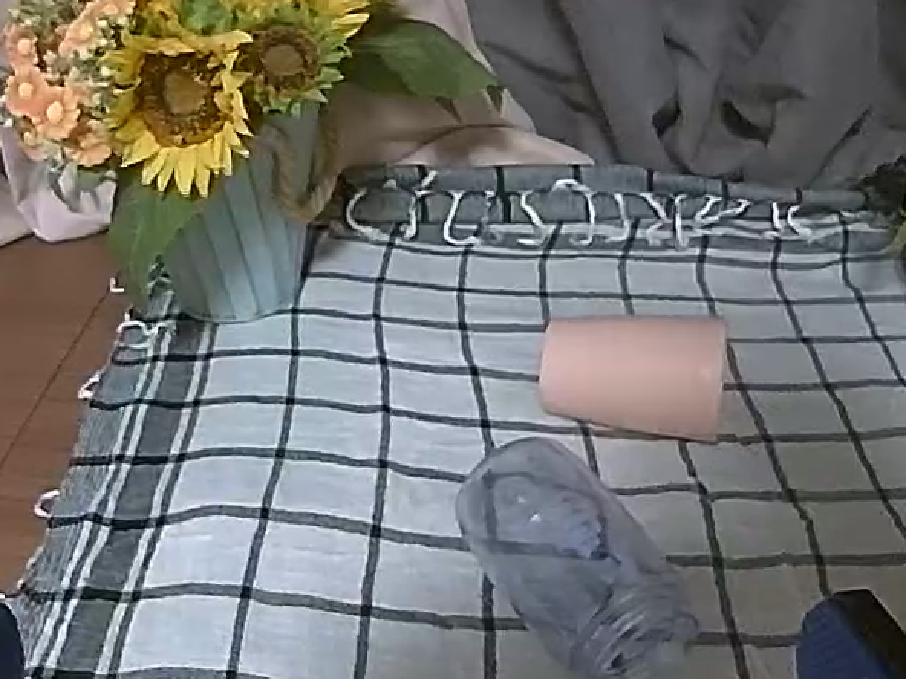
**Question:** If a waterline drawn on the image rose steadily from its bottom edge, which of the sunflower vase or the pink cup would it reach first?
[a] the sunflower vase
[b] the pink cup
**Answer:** [b]

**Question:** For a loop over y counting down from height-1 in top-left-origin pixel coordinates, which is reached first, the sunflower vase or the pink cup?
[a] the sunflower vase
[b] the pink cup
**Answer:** [b]

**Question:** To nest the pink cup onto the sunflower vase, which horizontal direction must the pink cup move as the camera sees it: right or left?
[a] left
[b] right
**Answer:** [a]

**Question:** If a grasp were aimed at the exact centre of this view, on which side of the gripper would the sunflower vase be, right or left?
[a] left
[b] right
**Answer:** [a]

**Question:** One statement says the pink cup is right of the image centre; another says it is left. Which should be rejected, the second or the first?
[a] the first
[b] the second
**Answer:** [b]

